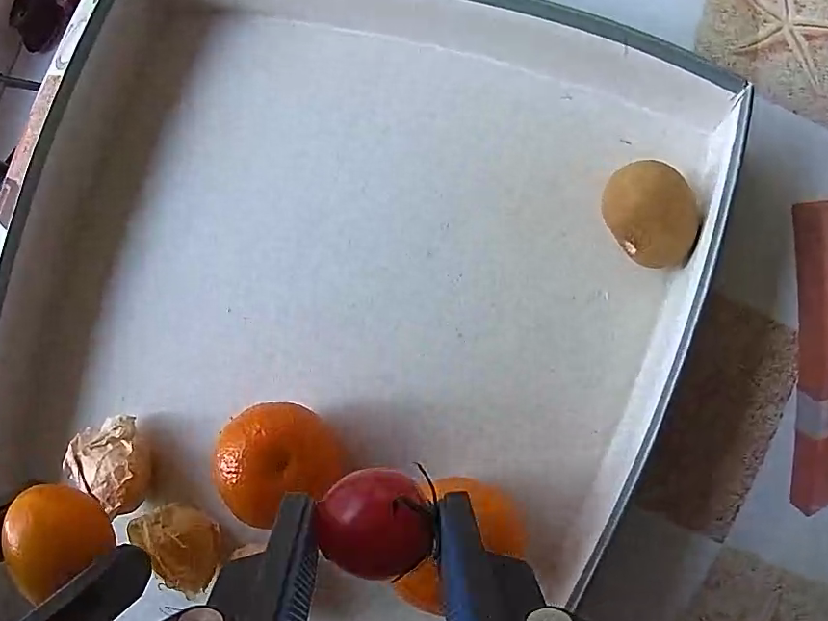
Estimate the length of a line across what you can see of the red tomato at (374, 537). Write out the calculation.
Actual span ~ 2.2 cm
Opposite edges: (374, 468), (374, 579)
Span in the image = 579 - 468 = 111 px
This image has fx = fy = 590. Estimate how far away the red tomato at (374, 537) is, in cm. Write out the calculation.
Distance = focal length * actual span / span in the image = 590 * 2.2 / 111 = 11.7 cm
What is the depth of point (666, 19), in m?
0.14
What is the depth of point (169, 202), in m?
0.19
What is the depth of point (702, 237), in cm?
12.6
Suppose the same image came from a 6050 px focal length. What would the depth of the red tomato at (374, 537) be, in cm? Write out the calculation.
Distance = focal length * actual span / span in the image = 6050 * 2.2 / 111 = 119.9 cm
